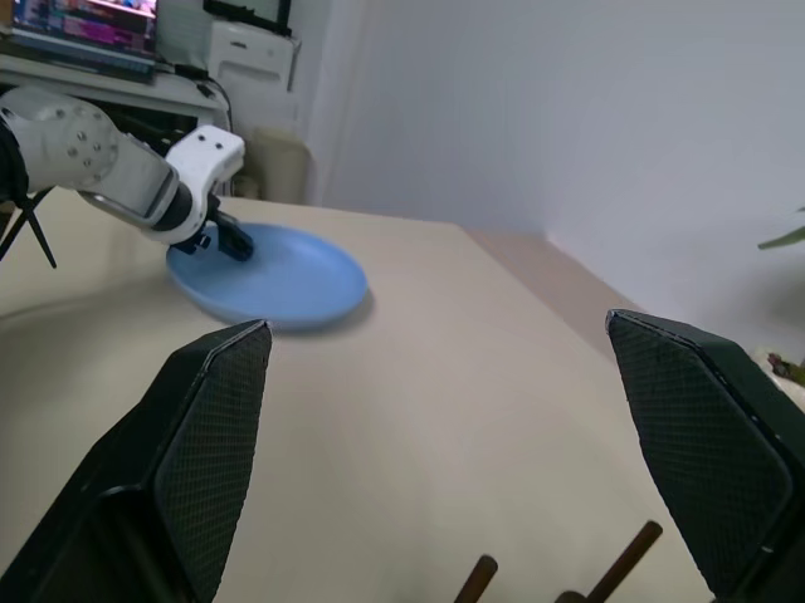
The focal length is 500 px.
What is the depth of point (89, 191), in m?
0.34
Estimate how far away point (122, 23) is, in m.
1.28
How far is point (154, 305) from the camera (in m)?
0.41
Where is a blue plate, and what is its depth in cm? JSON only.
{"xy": [292, 264], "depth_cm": 53.9}
